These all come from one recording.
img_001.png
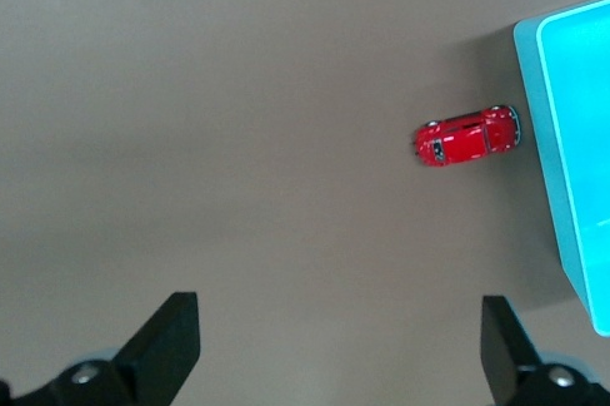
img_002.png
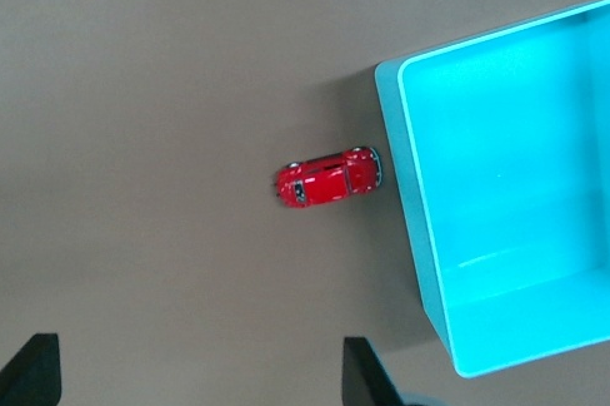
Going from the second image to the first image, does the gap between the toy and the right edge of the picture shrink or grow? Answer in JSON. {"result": "shrink"}
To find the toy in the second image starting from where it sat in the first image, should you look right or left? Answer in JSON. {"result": "left"}
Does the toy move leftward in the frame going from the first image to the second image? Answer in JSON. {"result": "yes"}
